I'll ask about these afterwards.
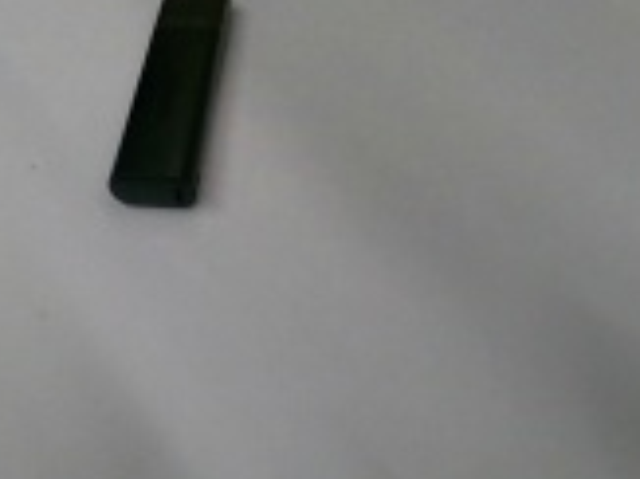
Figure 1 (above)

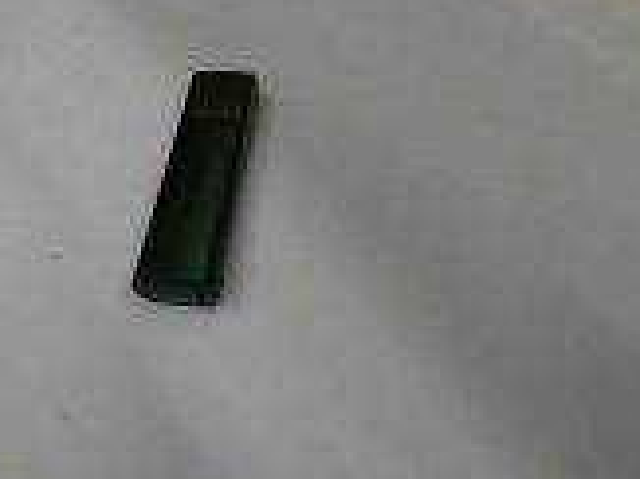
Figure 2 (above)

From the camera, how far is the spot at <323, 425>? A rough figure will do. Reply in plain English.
Its depth is about 163 millimetres.
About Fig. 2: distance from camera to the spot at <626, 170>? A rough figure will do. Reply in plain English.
Around 197 millimetres.
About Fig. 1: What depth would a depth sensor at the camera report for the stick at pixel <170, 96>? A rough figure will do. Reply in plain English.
Maybe 186 millimetres.
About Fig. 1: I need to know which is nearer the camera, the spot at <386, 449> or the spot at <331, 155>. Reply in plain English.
That's the spot at <386, 449>.
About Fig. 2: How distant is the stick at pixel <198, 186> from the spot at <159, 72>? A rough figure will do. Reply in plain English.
It comes to 49 millimetres.
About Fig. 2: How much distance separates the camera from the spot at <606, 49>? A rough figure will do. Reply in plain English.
218 millimetres from the camera.
